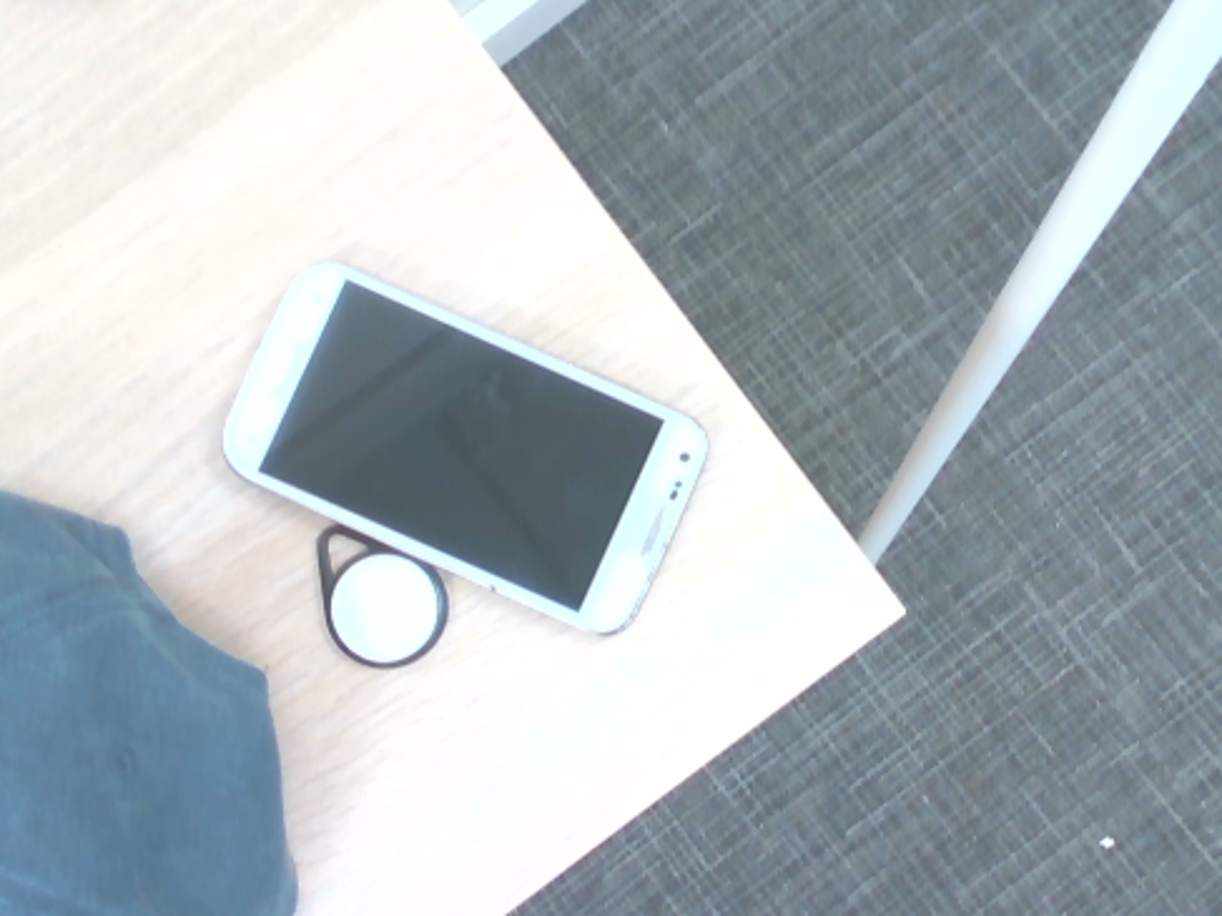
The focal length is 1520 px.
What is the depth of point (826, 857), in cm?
120.7
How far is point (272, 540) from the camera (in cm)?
43.5
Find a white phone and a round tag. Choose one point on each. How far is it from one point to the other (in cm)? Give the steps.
White phone: pixel (465, 442), depth ~ 43.1 cm
Round tag: pixel (385, 608), depth ~ 43.3 cm
Offset across the image ~ 5.2 cm
Depth offset = 43.3 - 43.1 = 0.2 cm
Total distance = sqrt(offset across the image**2 + depth offset**2) = sqrt(5.2**2 + 0.2**2) = 5.2 cm
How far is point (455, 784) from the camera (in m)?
0.435
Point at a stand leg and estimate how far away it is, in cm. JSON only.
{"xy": [1072, 224], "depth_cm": 65.1}
